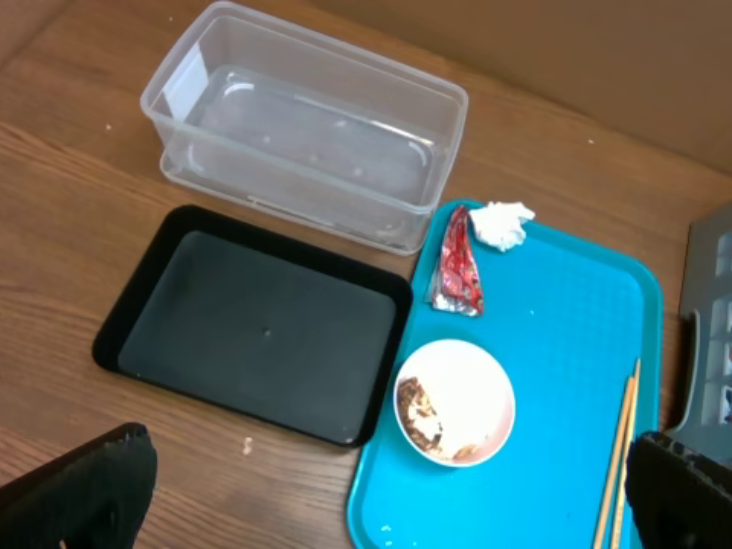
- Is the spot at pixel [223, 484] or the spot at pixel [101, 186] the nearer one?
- The spot at pixel [223, 484].
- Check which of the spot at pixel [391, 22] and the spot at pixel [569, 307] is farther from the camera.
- The spot at pixel [391, 22].
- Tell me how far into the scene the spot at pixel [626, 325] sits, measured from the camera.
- 58.2 cm.
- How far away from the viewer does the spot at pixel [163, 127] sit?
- 51.2 cm.
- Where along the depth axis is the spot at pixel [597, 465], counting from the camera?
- 50.9 cm.
